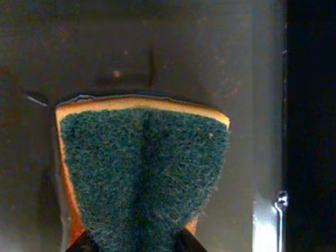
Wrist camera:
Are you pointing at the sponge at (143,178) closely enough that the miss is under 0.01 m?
No
